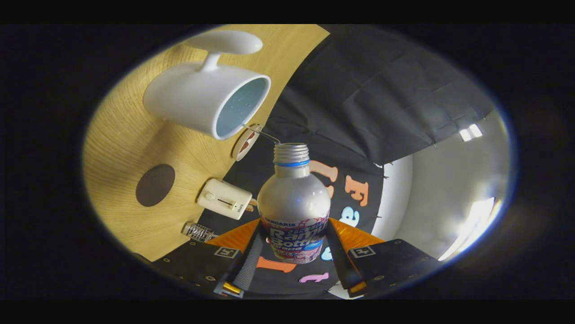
Determine whether pixel (287,242) is positioned at a distance of less than 10 inches from the camera.
A. Yes
B. No
A
Estimate the distance between the camera and pixel (342,254).
A. 3.2 inches
B. 5.7 inches
C. 1.8 inches
A
Report the depth value at pixel (301,218).
A. 2.8 inches
B. 4.1 inches
B
How far is pixel (276,179) from me, looking through this camera?
A. 1.9 inches
B. 2.9 inches
C. 4.5 inches
C
What's the camera's distance to pixel (243,250)?
A. 9.1 inches
B. 5.5 inches
C. 3.3 inches
C
camera distance: pixel (327,122) less than pixel (204,105)?
A. Yes
B. No
B
